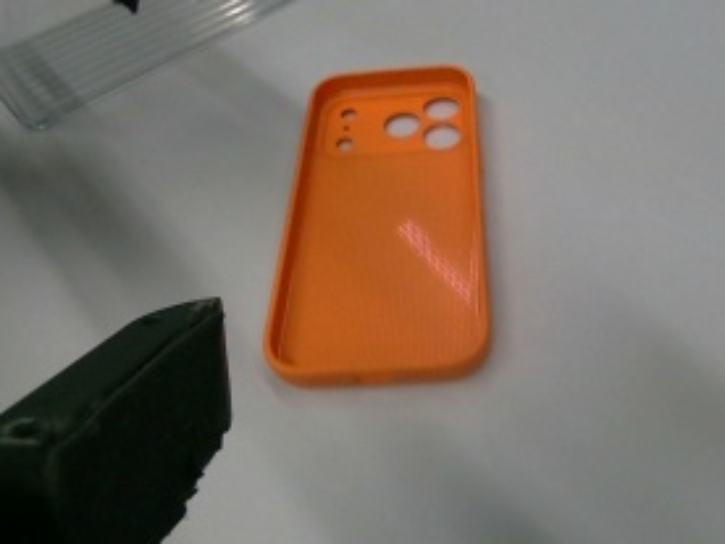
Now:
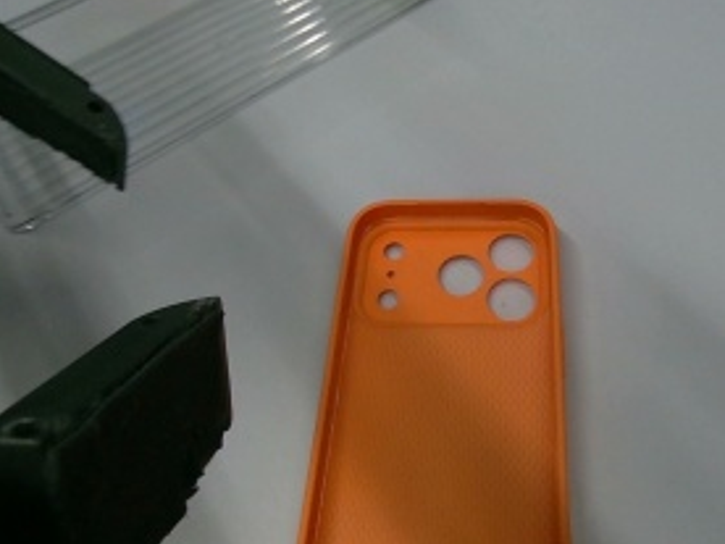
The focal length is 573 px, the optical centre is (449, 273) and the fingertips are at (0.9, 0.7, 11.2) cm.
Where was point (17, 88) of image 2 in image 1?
out of view
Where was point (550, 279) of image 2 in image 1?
[470, 120]
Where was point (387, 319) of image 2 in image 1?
[343, 155]
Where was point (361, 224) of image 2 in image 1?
[321, 92]
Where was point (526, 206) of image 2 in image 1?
[452, 69]
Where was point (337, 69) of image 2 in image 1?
[299, 11]
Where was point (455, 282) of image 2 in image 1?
[397, 129]
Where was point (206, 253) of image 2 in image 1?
[194, 135]
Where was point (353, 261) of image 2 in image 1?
[315, 119]
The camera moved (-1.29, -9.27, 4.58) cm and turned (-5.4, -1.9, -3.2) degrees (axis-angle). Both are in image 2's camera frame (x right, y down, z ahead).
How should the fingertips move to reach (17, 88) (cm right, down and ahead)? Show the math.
Same point in image 1: out of view, so can't triangulate
Depth by eye ~ 12.6 cm
Right of the camera = (x - centre x) * depth / focal length = (17 - 449) * 12.6 / 573 = -9.5 cm
Down from the camera = (y - centre y) * depth / focal length = (88 - 273) * 12.6 / 573 = -4.1 cm
From the fingertips = (right, down, depth) - fingertips = (-9.5, -4.1, 12.6) - (0.9, 0.7, 11.2) = (-10.4, -4.8, 1.4) cm
Between the fingers? no
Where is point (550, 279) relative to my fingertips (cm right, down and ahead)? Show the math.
Same point in image 1: (470, 120)
Lens distortion: small
Without the rotation = (470, 120) rotated by (5.4, 1.9, 3.2) degrees = (500, 62)
Disparity in y = 62 - 279 = -217 px
Pixels from centre = 62 - 273 = -211 px
Depth = (focal length * move down - pixels from centre * move ahead) / disparity = (573 * (-9.27) - (-211) * 4.58) / (-217) = (-5311.71 - (-966.38)) / (-217) = -4345.33 / (-217) = 20.0 cm
Right of the camera = (x - centre x) * depth / focal length = (550 - 449) * 20.0 / 573 = 3.5 cm
Down from the camera = (y - centre y) * depth / focal length = (279 - 273) * 20.0 / 573 = 0.2 cm
From the fingertips = (right, down, depth) - fingertips = (3.5, 0.2, 20.0) - (0.9, 0.7, 11.2) = (2.6, -0.5, 8.8) cm
Between the fingers? no
